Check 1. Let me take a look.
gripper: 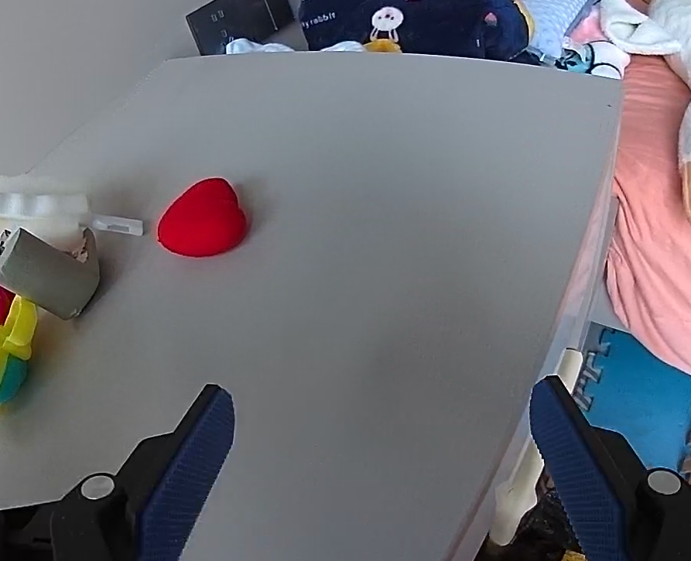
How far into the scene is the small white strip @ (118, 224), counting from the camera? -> 25.4 centimeters.
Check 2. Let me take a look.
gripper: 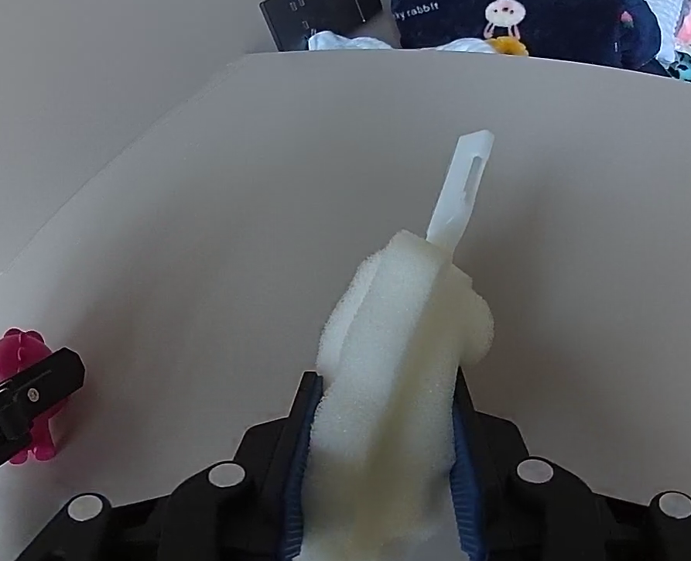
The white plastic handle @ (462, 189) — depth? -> 13.8 centimeters.
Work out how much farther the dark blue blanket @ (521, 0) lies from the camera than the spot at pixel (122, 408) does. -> 20.1 centimeters.
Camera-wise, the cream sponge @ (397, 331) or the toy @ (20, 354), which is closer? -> The cream sponge.
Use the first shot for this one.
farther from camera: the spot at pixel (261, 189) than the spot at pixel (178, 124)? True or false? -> False.
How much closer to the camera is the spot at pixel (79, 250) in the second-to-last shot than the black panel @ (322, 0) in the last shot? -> 22.9 centimeters.
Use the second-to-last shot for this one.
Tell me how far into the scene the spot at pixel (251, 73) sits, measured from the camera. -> 39.2 centimeters.
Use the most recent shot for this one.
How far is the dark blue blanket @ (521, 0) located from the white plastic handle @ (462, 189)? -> 37.2 centimeters.
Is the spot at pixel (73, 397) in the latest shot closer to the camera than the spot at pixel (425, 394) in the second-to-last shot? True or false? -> False.
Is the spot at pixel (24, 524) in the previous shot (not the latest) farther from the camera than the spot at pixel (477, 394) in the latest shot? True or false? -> False.
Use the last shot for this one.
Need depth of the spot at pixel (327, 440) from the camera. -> 9.8 centimeters.
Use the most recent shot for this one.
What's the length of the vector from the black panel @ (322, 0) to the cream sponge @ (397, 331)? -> 49.0 centimeters.
